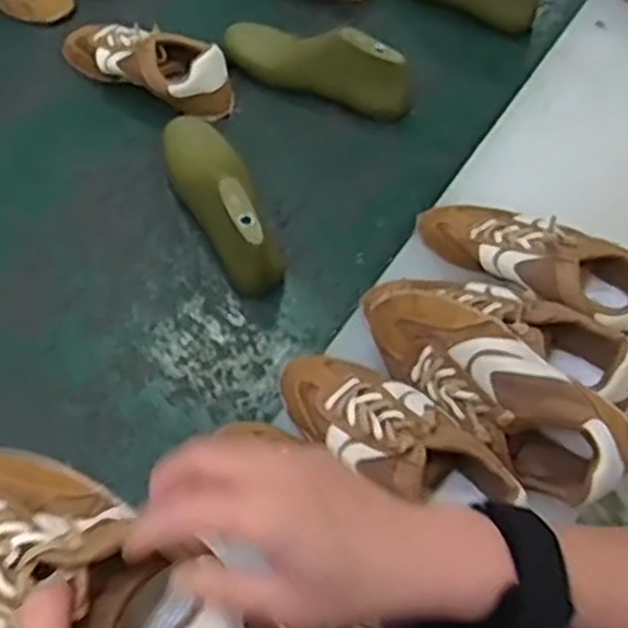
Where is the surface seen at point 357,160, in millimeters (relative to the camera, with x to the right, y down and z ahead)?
(47, -168, 913)

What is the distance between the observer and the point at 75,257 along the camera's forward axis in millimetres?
826

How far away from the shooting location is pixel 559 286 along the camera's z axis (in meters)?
0.69

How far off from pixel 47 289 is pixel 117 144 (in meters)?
0.20

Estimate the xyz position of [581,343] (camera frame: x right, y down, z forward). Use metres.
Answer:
(0.222, 0.025, 0.694)

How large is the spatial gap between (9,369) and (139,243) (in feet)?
0.59

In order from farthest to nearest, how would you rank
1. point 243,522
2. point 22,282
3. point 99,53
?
point 99,53 > point 22,282 > point 243,522

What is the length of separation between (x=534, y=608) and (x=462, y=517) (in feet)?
0.15

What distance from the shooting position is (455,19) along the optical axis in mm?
1041

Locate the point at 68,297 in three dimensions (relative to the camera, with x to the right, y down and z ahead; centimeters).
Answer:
(-24.3, -1.7, 80.4)

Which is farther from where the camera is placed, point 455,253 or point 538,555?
point 455,253

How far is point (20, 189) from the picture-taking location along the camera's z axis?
874 millimetres

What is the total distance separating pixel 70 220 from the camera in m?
0.85

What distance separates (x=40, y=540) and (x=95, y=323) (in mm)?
416

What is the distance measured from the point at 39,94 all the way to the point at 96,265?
0.26 metres

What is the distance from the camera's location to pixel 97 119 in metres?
0.93

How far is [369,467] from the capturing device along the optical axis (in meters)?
0.60

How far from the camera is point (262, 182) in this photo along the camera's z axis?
0.87 metres

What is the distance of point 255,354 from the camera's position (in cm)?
76.6

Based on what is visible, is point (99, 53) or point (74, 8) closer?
point (99, 53)

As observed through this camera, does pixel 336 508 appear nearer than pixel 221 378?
Yes

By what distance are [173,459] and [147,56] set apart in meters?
0.65

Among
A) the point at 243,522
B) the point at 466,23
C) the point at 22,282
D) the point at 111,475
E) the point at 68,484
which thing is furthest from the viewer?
the point at 466,23
